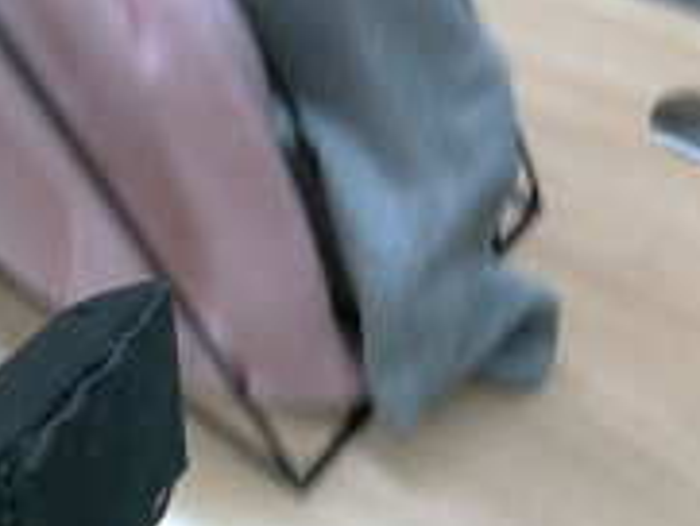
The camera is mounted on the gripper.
### What is the depth value of the spot at pixel (377, 357)? Give it in mm.
259 mm

### If you stretched a string from the spot at pixel (578, 365) straight to the spot at pixel (222, 272), how long would it be? Give it in mm.
138 mm

### Tell me how far into the scene the spot at pixel (605, 156) sits, measured from the camera. Give it in mm.
372 mm

### Work out how far the spot at pixel (141, 179) is from the camera's viewpoint. Give it in mm.
225 mm

### Can you tell how far the spot at pixel (640, 141) is from the camera? Give it in mm.
378 mm

### how far is it the spot at pixel (605, 156) to the spot at pixel (640, 141)
Give it in mm.
21 mm

### In this picture, how far from the camera is the spot at pixel (578, 365)? Give it in mm.
303 mm

